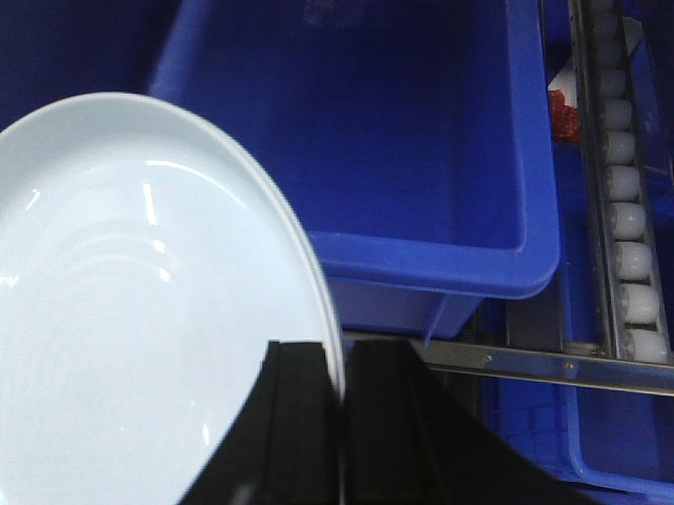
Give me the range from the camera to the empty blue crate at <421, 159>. Roughly 451 millimeters
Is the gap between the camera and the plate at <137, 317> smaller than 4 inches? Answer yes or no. No
